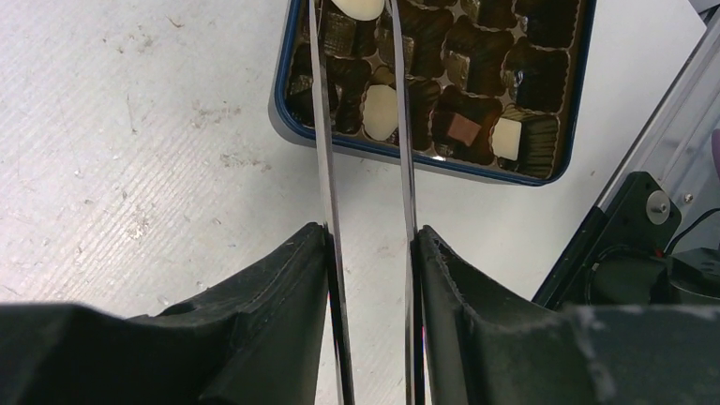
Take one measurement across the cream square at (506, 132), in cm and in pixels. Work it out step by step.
True span ≈ 2.7 cm
Edge pixels: (503, 157), (508, 119)
Span in pixels = √((508 - 503)² + (157 - 119)²) = 38 px
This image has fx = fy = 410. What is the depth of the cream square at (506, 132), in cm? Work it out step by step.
Distance = focal length · true span / span in pixels = 410 · 2.7 / 38 = 29.1 cm
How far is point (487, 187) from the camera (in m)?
0.31
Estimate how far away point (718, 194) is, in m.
0.39
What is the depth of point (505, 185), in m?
0.31
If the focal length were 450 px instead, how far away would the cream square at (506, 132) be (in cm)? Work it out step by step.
Distance = focal length · true span / span in pixels = 450 · 2.7 / 38 = 32.0 cm
